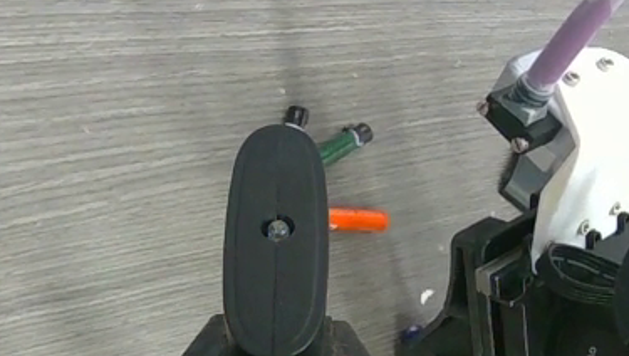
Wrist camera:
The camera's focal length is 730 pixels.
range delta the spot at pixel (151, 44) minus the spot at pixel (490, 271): 2.3 inches
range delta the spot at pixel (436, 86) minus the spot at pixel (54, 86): 4.5 inches
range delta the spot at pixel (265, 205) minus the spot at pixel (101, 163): -7.5 inches
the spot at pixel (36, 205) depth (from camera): 11.0 inches
